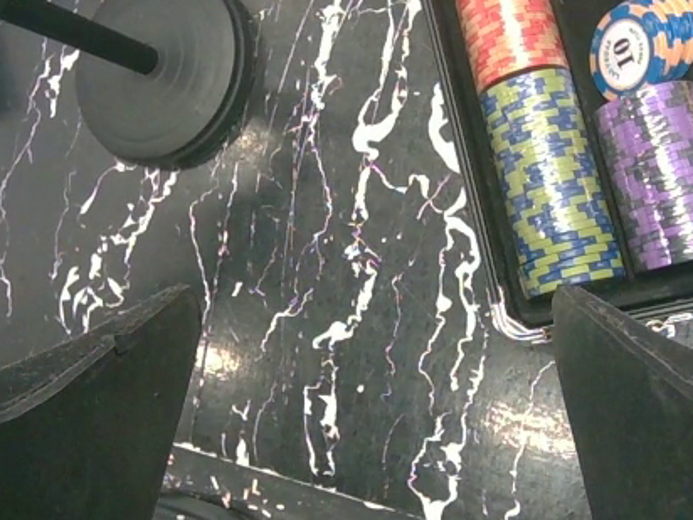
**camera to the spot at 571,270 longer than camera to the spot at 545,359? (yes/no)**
No.

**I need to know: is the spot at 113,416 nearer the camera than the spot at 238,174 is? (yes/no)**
Yes.

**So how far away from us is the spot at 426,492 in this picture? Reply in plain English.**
The spot at 426,492 is at a depth of 317 mm.

